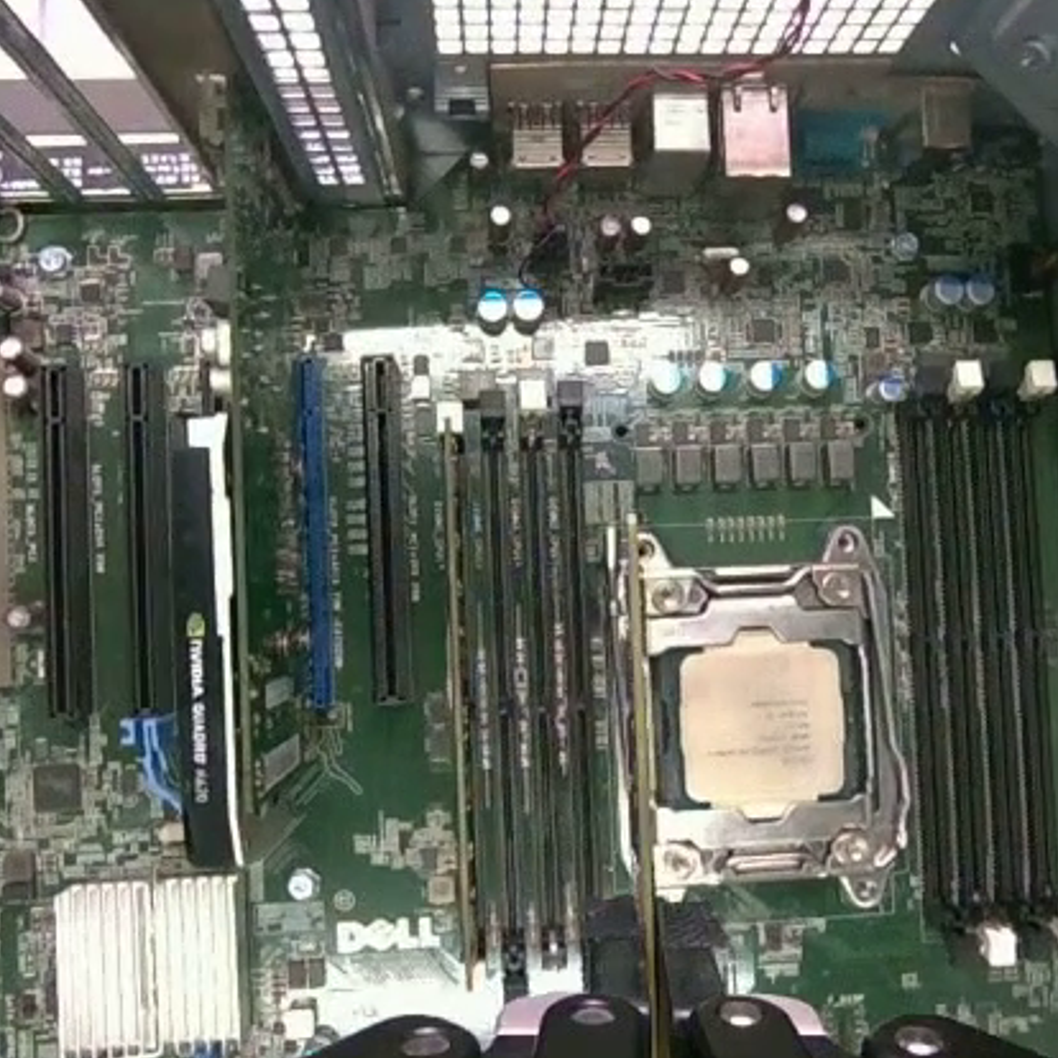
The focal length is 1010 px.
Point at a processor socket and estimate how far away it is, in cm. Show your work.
Pixel: (762, 719)
Opposite edges: (754, 566), (784, 879)
Apparent size = sqrt((784 - 754)^2 + (879 - 566)^2) = 314 px
Real size ≈ 8.3 cm
Distance = focal length * real size / apparent size = 1010 * 8.3 / 314 = 26.7 cm
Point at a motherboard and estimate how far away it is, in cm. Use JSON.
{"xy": [410, 341], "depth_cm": 27.0}
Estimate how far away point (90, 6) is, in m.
0.177
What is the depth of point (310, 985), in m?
0.261
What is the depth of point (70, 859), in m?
0.257
